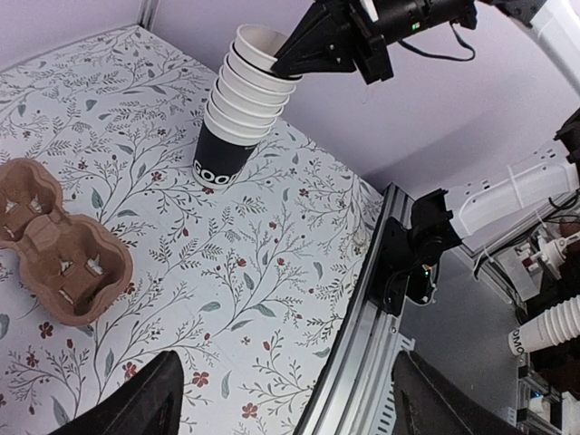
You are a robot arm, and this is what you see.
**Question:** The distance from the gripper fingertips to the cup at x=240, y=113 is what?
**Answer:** 0.279 meters

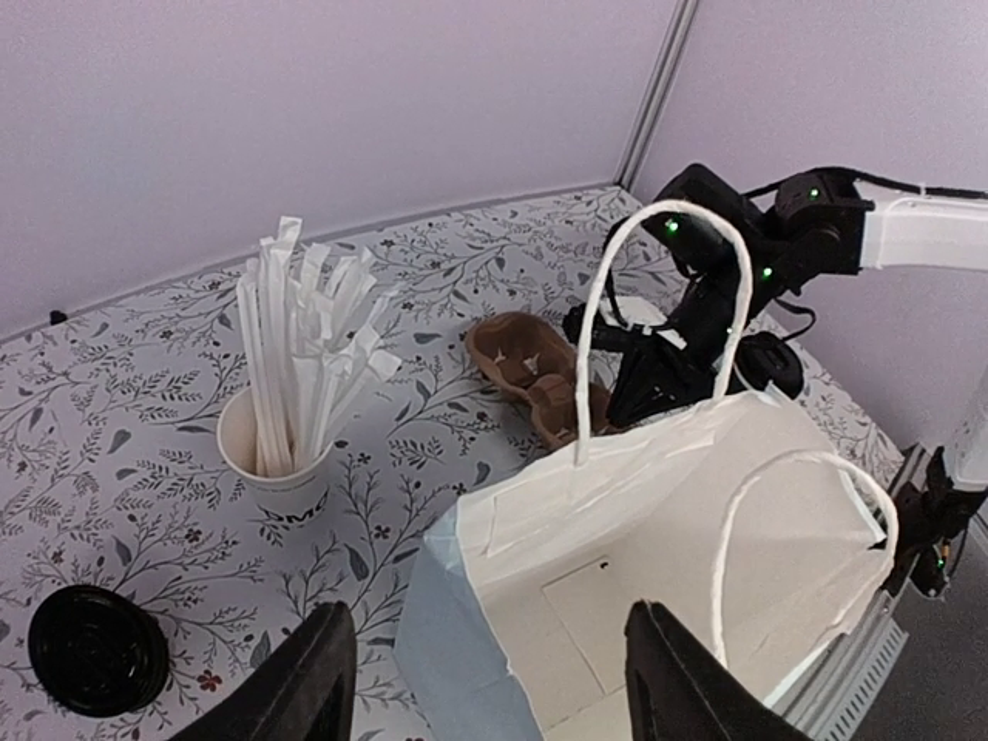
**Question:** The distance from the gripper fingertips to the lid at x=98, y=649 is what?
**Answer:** 0.334 meters

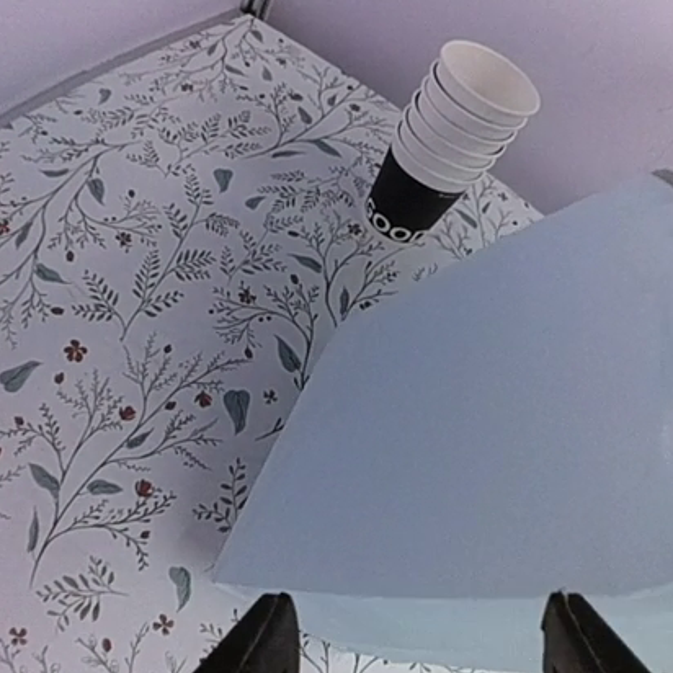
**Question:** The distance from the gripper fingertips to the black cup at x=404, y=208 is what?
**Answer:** 0.422 meters

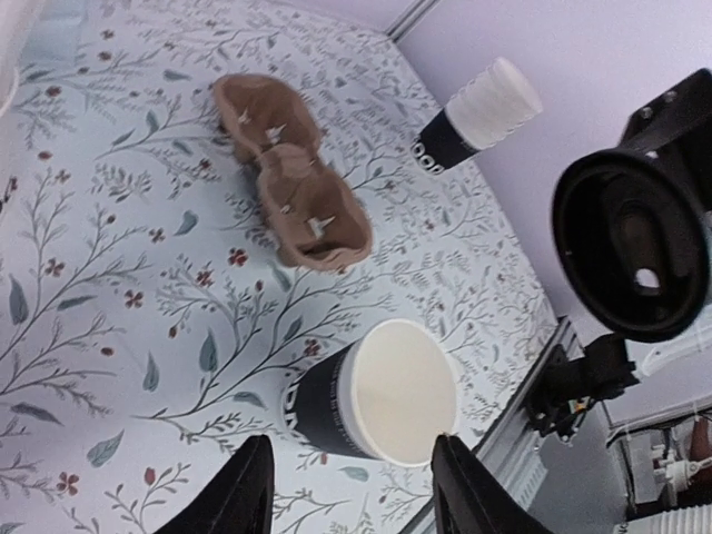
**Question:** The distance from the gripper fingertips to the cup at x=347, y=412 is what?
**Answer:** 0.089 meters

